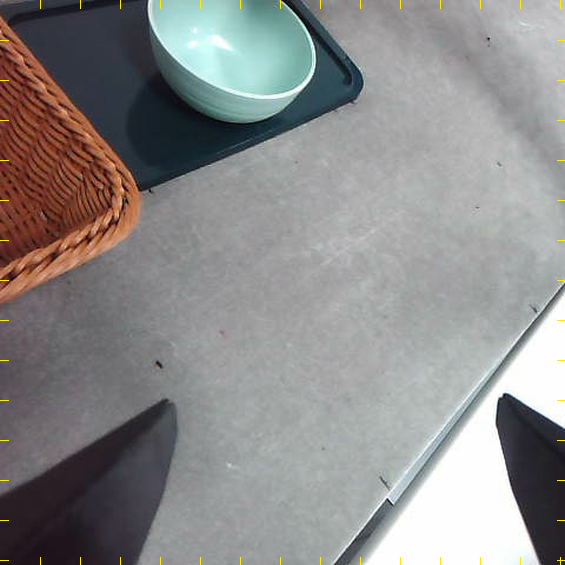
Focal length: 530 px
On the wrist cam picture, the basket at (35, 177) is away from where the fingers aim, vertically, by 2.0 cm up.
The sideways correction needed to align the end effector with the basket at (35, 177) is 17.6 cm left.
